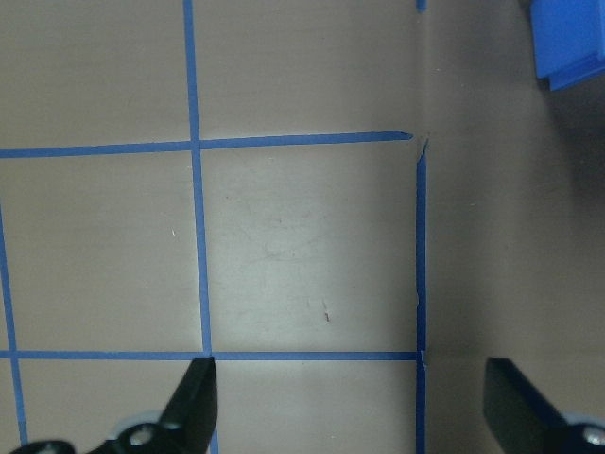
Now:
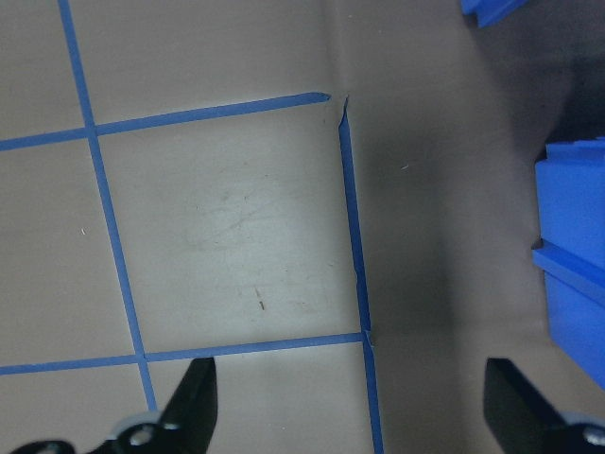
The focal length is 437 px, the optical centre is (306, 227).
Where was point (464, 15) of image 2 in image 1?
[538, 79]
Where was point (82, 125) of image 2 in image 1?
[188, 138]
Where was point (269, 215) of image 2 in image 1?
[345, 235]
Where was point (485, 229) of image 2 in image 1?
[540, 267]
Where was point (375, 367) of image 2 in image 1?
[426, 386]
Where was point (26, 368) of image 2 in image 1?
[98, 354]
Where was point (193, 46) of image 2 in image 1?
[296, 81]
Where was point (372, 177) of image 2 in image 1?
[442, 210]
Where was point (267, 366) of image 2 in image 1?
[325, 375]
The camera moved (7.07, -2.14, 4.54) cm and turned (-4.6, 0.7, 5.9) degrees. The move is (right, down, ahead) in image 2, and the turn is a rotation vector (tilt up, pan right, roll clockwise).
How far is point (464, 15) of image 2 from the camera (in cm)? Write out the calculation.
In image 1: (538, 79)
Lens distortion: small
Without the rotation = (538, 79) rotated by (4.6, -0.7, -5.9) degrees = (520, 16)
Disparity in x = 520 - 464 = 56 px
Pixels from centre = 520 - 306 = 214 px
Depth = (focal length * move right - pixels from centre * move ahead) / disparity = (437 * 7.07 - 214 * 4.54) / 56 = (3089.59 - 971.56) / 56 = 2118.03 / 56 = 37.8 cm
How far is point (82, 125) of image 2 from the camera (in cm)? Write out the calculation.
In image 1: (188, 138)
Lens distortion: small
Without the rotation = (188, 138) rotated by (4.6, -0.7, -5.9) degrees = (169, 114)
Disparity in x = 169 - 82 = 87 px
Pixels from centre = 169 - 306 = -137 px
Depth = (focal length * move right - pixels from centre * move ahead) / disparity = (437 * 7.07 - (-137) * 4.54) / 87 = (3089.59 - (-621.98)) / 87 = 3711.57 / 87 = 42.7 cm
